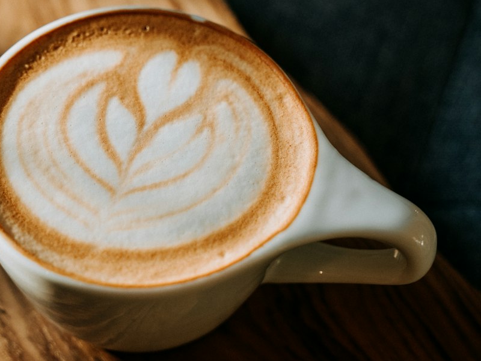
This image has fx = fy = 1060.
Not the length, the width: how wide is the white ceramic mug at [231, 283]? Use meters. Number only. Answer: 0.081
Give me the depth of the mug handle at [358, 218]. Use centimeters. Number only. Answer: 28.3
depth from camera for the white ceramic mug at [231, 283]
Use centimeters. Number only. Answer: 28.4
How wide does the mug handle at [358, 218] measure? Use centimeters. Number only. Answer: 3.9
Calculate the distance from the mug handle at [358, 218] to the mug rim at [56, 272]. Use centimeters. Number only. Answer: 8.1
